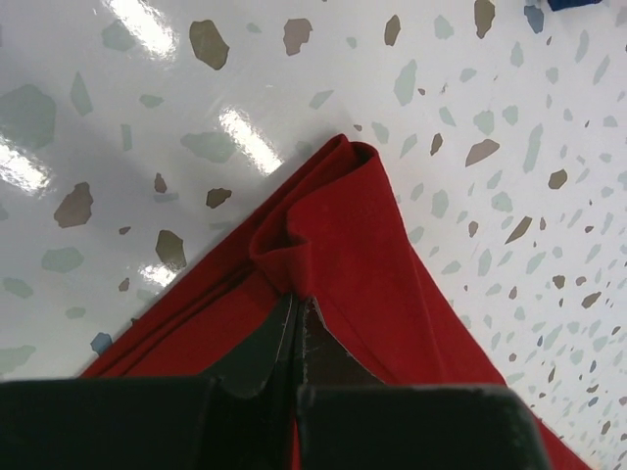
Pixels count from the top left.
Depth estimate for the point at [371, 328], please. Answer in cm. 23.2
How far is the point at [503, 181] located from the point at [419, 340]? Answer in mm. 117
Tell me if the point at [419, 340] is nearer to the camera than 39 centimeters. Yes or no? yes
